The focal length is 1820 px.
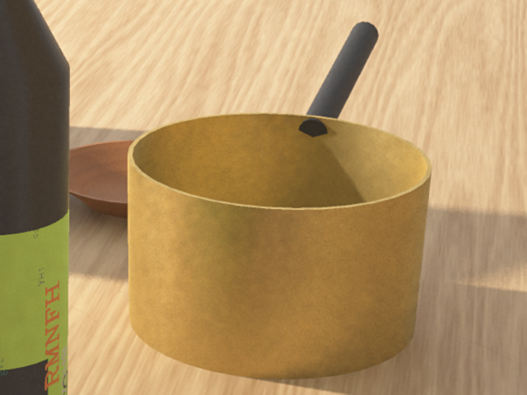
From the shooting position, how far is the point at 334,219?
3.641 feet

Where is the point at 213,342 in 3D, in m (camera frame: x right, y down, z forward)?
(-0.031, 0.091, 1.142)

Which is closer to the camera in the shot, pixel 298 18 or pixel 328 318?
pixel 328 318

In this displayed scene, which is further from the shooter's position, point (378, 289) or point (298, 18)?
point (298, 18)

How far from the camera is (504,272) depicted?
1330mm

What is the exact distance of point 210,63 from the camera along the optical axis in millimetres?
1832

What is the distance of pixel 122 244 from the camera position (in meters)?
1.350

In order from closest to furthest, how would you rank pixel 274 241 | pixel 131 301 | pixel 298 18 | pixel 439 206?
pixel 274 241, pixel 131 301, pixel 439 206, pixel 298 18

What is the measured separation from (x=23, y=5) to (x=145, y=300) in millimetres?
308

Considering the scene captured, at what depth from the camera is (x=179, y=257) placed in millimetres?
1136

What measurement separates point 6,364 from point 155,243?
0.215m

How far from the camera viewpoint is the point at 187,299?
1.142 metres

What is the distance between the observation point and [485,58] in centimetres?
189.6

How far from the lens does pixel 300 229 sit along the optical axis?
1.107 metres

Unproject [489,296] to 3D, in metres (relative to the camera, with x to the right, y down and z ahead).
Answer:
(0.160, 0.070, 1.286)

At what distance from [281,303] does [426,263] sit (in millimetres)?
243

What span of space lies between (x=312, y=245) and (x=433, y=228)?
0.316 meters
